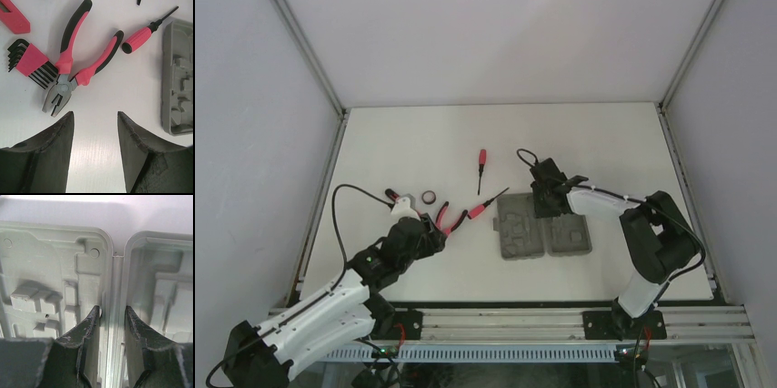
Q: does the gripper's pointing line pass within 0.02 meters of the ridge near (114, 275)
True or false?
A: False
Q: Estimate how much forward motion is left before the fingertips come level with the ridge near (114, 275).
A: 0.008 meters
